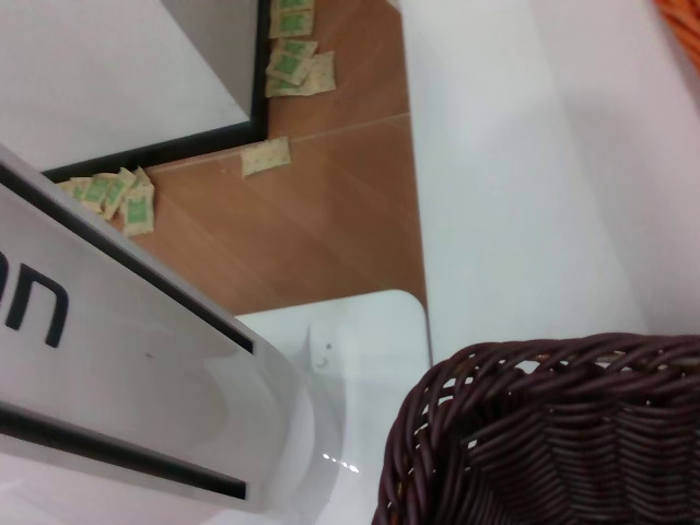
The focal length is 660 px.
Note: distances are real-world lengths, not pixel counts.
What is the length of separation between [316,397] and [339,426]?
4.5 cm

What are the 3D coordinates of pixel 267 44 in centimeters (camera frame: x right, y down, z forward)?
(-20.4, -49.8, 151.0)

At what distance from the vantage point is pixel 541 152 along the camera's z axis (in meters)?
0.322

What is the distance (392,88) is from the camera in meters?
1.337

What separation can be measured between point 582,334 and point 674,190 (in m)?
0.077

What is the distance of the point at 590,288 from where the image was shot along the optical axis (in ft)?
0.938

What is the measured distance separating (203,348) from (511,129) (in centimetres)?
41.4

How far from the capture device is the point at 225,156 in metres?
1.418

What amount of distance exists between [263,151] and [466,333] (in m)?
1.152

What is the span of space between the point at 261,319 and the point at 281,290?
1.073ft

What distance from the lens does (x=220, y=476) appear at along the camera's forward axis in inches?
25.03

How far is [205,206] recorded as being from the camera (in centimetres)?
138.2

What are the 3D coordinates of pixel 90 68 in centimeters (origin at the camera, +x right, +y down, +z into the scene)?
(-49.4, -36.2, 123.7)

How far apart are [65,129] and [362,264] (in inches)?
28.21

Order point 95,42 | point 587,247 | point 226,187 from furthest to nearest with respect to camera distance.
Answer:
point 226,187, point 95,42, point 587,247

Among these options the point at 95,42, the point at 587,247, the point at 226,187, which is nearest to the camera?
the point at 587,247

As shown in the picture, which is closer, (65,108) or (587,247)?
(587,247)

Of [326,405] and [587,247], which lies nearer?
[587,247]

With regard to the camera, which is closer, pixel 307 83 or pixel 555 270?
pixel 555 270

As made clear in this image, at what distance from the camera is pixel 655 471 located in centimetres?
23.0

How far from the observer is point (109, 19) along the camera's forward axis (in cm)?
112.7

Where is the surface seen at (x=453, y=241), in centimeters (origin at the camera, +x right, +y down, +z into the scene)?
(4.6, -1.1, 31.8)

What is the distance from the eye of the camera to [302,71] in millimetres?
1446
